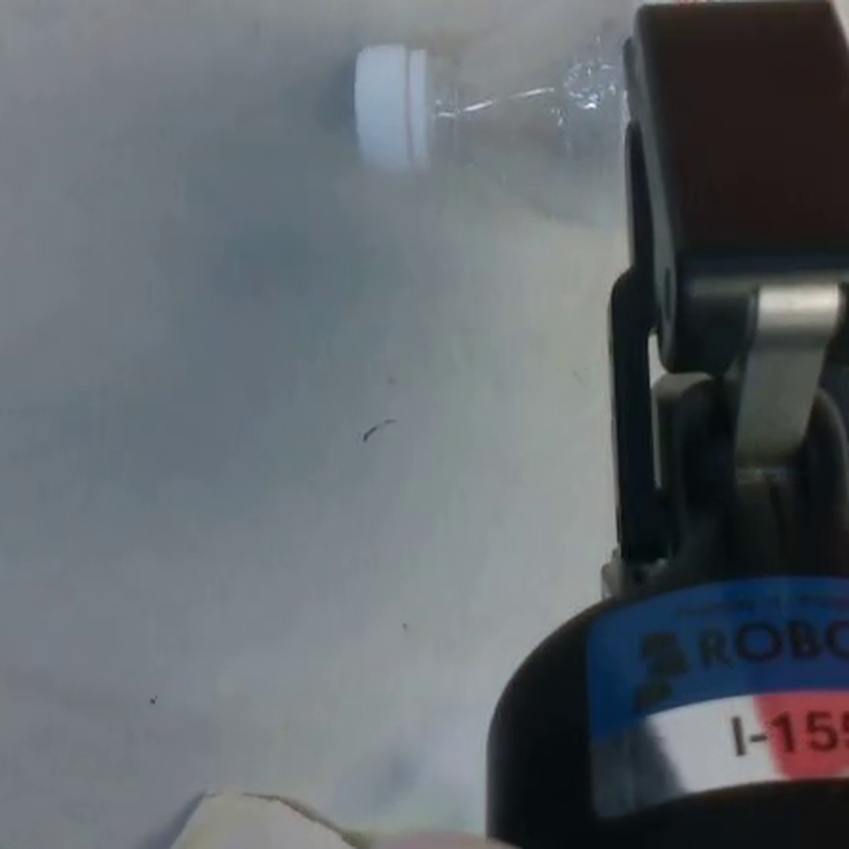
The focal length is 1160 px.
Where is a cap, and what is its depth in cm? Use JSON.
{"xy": [393, 73], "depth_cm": 29.4}
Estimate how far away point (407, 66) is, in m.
0.295
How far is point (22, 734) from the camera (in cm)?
56.4
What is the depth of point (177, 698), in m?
0.550
